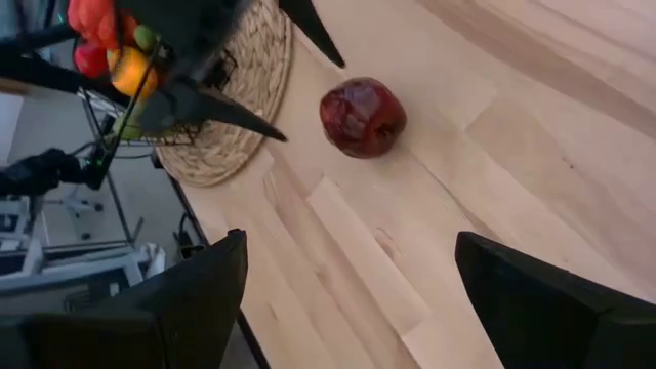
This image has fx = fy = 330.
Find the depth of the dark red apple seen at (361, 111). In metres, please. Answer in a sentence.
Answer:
The z-distance from the camera to the dark red apple seen at (361, 111) is 0.298 m.
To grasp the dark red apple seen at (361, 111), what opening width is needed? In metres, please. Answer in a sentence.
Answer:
In reality, the dark red apple seen at (361, 111) is 0.074 m wide.
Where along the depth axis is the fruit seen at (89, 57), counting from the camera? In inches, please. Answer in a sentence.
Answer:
The range from the camera to the fruit seen at (89, 57) is 19.3 in.
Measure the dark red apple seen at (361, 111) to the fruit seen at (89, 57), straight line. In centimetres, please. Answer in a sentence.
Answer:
Measured point to point, the dark red apple seen at (361, 111) and the fruit seen at (89, 57) are 44.6 cm apart.
